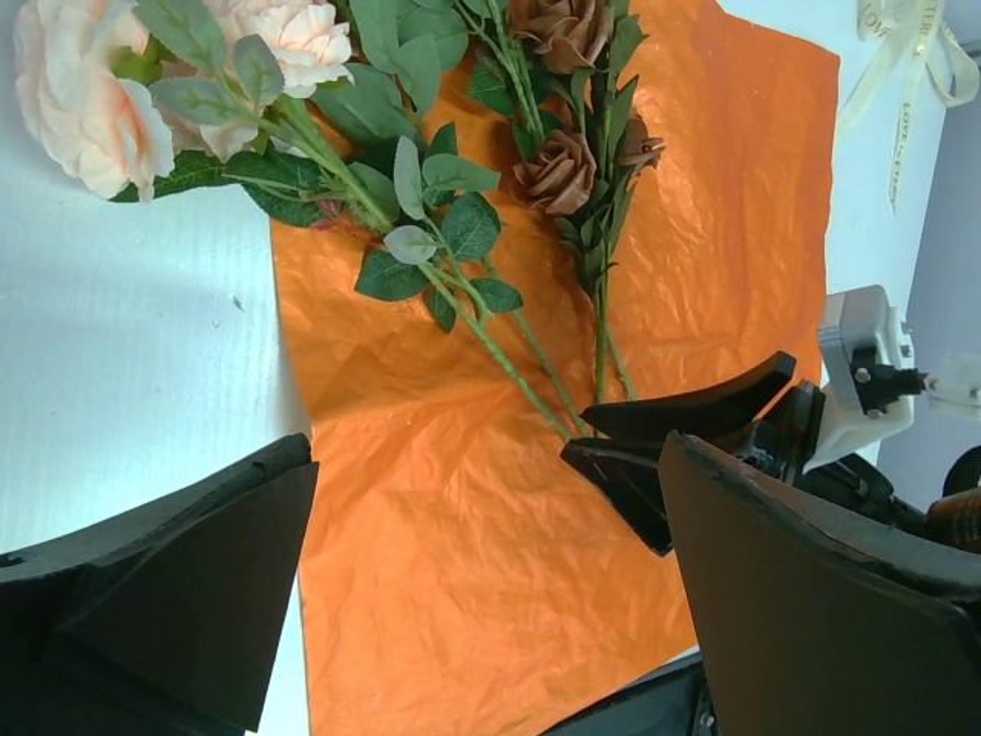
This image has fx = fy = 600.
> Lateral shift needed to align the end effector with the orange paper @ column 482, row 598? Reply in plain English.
For the orange paper @ column 482, row 598: 0.7 centimetres to the left.
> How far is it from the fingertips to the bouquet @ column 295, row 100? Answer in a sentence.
It measures 17.3 centimetres.
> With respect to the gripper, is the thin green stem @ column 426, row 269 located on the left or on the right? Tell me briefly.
Left, judging by the image.
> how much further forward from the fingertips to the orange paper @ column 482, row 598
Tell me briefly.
Approx. 5.5 centimetres.
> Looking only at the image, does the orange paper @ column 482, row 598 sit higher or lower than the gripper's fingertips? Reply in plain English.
In the image, the orange paper @ column 482, row 598 appears lower than the gripper's fingertips.
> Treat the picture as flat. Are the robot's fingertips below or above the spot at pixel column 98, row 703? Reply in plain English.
The robot's fingertips appear above the spot at pixel column 98, row 703 in the picture.
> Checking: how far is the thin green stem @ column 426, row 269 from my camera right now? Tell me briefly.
Close to 29.5 centimetres.
